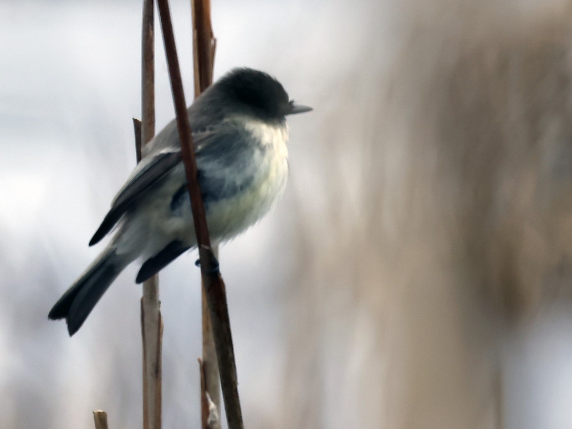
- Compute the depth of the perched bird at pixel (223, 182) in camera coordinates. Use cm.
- 45.7cm
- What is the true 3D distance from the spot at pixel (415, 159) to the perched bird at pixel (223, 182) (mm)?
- 210mm
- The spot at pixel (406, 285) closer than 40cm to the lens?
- no
